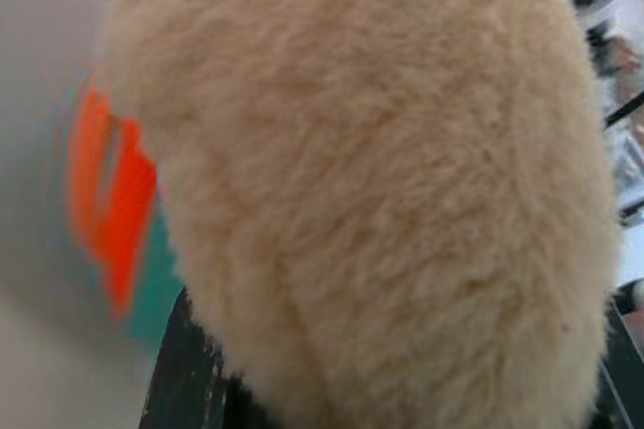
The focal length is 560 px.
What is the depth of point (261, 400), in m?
0.06
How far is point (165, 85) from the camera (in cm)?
6.0
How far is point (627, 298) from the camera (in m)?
0.38
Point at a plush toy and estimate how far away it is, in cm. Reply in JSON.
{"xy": [384, 151], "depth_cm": 5.6}
